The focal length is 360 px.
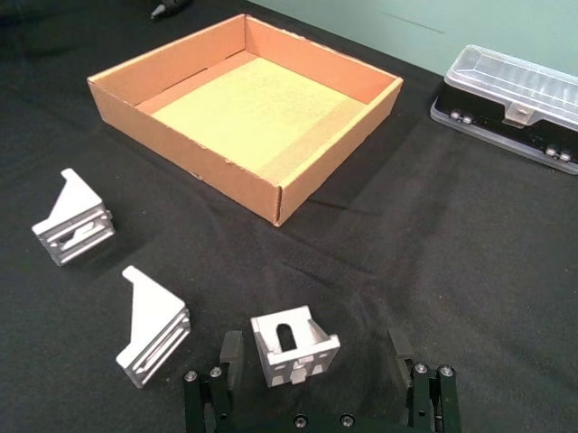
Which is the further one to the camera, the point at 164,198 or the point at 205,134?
the point at 205,134

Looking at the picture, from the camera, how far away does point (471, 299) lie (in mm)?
239

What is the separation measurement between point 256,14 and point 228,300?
443 millimetres

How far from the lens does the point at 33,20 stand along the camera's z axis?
0.43 meters

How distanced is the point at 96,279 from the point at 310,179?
15.8 centimetres

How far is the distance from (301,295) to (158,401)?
0.10 m

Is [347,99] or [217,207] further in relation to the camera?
[347,99]

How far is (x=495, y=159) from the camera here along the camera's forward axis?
34.2 centimetres

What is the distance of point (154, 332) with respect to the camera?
0.557ft

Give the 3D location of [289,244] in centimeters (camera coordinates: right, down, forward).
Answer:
(0.1, 2.0, 25.3)

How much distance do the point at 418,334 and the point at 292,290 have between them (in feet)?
0.27

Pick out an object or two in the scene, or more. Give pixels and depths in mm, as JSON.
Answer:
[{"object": "angle iron", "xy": [291, 353], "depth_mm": 164}]

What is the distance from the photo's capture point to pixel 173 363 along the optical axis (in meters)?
0.19

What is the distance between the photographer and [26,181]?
10.49 inches

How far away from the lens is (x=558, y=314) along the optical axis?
239 mm

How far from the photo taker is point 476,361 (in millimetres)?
211

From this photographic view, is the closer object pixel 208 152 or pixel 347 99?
pixel 208 152

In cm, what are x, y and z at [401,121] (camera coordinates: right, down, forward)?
(11.8, -10.0, 36.9)
